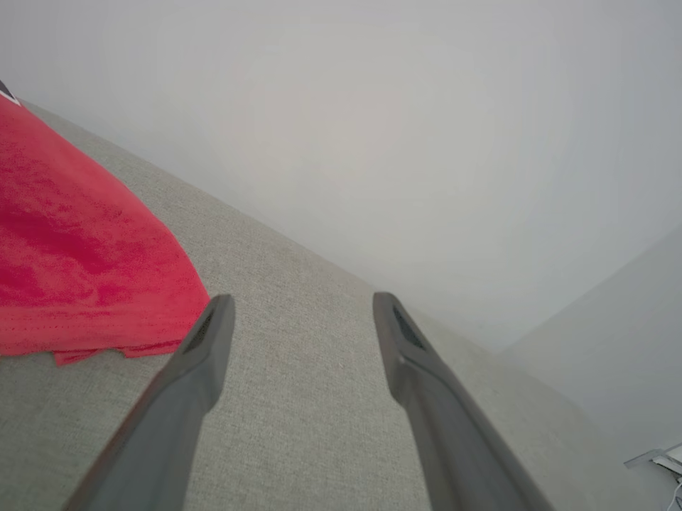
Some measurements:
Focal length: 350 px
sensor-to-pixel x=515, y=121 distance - 51.1 centimeters
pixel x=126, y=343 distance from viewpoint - 19.1 centimeters
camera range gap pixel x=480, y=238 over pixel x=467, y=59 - 16.7 centimeters
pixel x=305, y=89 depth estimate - 46.6 centimeters
